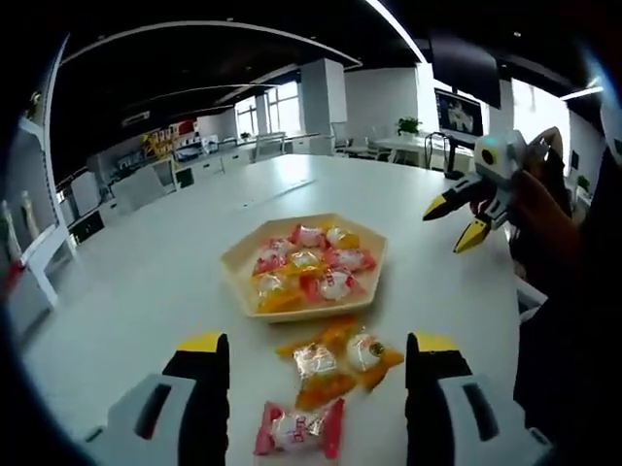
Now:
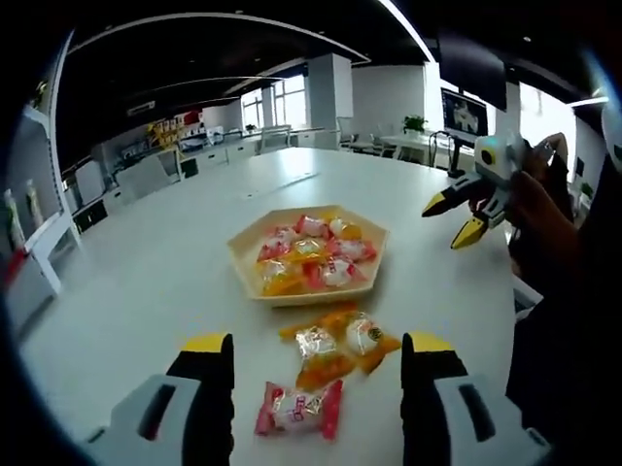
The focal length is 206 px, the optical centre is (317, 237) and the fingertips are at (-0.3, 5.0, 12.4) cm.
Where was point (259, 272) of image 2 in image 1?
[254, 287]
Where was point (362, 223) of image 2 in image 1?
[360, 231]
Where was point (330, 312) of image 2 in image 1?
[329, 327]
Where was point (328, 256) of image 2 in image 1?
[325, 268]
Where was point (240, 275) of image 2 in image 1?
[235, 290]
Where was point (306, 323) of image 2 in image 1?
[305, 340]
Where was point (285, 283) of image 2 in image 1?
[281, 299]
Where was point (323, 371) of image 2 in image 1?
[323, 389]
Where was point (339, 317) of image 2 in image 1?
[339, 333]
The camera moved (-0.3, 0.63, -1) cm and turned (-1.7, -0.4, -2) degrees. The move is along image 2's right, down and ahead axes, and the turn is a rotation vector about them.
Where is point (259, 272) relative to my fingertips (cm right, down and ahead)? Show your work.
Match in image 1: (254, 287)
Lens distortion: small
Corrected for the turn = (254, 287) rotated by (1.7, 0.4, 2) degrees = (254, 278)
Disparity in y = 278 - 272 = 6 px, too small to triangulate
Depth by eye: about 24.7 cm
Right of the camera: about -7.3 cm
Down from the camera: about 4.4 cm
From the fingertips = (right, down, depth) - fingertips = (-7.3, 4.4, 24.7) - (-0.3, 5.0, 12.4) = (-7.0, -0.6, 12.3) cm
Would the fingertips close on that exact spot? no
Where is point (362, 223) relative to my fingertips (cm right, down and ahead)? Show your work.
Match in image 1: (360, 231)
Lens distortion: small
Corrected for the turn = (360, 231) rotated by (1.7, 0.4, 2) degrees = (362, 226)
Disparity in y = 226 - 223 = 3 px, too small to triangulate
Depth by eye: about 30.0 cm
Right of the camera: about 6.8 cm
Down from the camera: about -2.0 cm
From the fingertips = (right, down, depth) - fingertips = (6.8, -2.0, 30.0) - (-0.3, 5.0, 12.4) = (7.1, -7.0, 17.6) cm
Would the fingertips close on that exact spot? no
